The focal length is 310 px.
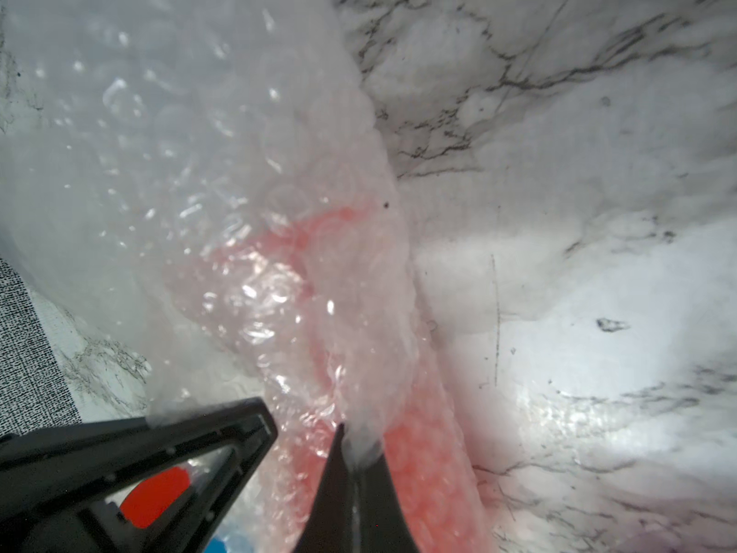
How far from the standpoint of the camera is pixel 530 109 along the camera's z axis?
10.6 centimetres

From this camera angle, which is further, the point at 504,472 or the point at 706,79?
the point at 504,472

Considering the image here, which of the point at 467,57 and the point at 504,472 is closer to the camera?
the point at 467,57

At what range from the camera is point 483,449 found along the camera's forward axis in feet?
0.491

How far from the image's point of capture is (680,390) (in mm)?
109

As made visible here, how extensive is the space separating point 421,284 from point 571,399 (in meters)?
0.072

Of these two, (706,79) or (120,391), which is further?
(120,391)

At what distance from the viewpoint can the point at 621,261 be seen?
4.19 inches

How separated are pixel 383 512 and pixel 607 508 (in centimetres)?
12.3

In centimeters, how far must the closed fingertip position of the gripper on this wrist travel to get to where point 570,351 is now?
8.6

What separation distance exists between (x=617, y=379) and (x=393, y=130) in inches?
4.81

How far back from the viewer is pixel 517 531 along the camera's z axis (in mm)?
154

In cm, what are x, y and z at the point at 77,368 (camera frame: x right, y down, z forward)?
(-39.8, 11.8, 40.9)

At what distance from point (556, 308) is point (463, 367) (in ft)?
0.151

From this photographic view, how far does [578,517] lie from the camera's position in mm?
138

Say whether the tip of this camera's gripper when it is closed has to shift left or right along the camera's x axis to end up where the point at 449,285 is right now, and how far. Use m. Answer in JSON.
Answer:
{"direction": "right", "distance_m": 0.038}

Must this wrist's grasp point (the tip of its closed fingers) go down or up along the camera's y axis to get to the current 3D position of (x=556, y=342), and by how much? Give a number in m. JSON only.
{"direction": "up", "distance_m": 0.025}

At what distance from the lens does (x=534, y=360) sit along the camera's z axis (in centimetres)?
12.8

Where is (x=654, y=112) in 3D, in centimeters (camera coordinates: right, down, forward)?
(8.4, -4.5, 9.3)

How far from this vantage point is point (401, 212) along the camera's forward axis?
0.135m

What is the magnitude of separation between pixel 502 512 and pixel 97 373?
0.460m

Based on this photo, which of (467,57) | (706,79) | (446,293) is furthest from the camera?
(446,293)

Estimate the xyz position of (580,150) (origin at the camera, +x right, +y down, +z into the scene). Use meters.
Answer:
(0.069, -0.039, 0.103)

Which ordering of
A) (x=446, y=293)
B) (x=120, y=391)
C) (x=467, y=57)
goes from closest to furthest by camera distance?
(x=467, y=57)
(x=446, y=293)
(x=120, y=391)

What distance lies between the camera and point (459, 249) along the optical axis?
130 mm

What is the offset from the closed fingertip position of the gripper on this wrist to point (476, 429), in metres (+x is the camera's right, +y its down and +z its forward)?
(0.053, 0.018, 0.053)

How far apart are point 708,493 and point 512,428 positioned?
2.41 inches
